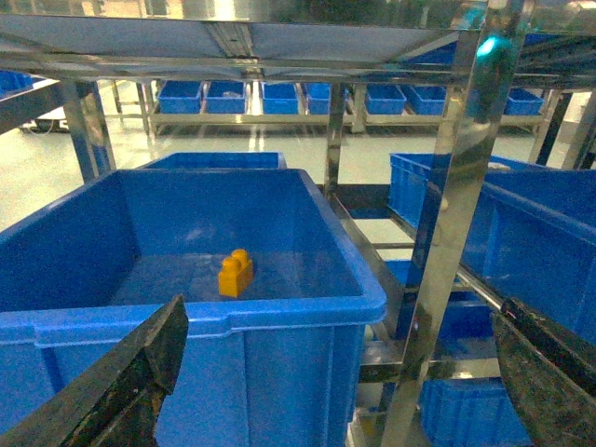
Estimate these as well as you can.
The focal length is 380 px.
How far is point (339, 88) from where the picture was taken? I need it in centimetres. 99.2 cm
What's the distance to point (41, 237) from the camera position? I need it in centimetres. 42.5 cm
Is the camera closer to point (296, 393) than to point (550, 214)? yes
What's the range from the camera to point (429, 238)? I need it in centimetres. 38.1 cm
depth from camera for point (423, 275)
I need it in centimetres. 39.9 cm
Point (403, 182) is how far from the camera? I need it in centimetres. 103.4 cm
